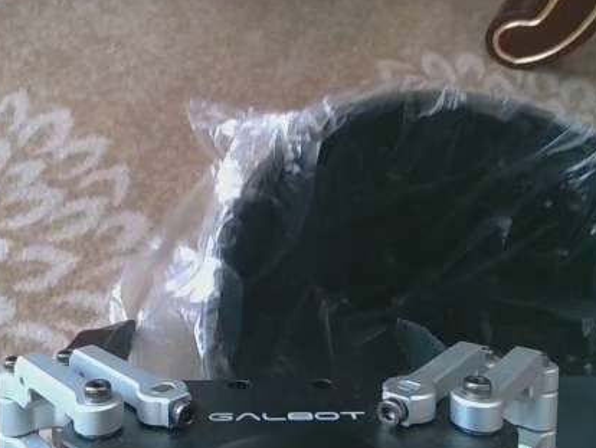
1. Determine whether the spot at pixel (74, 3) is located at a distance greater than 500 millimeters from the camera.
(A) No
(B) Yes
B
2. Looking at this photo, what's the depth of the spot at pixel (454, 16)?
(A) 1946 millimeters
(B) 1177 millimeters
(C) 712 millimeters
C
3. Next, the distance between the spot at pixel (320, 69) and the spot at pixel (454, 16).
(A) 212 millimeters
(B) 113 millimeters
A
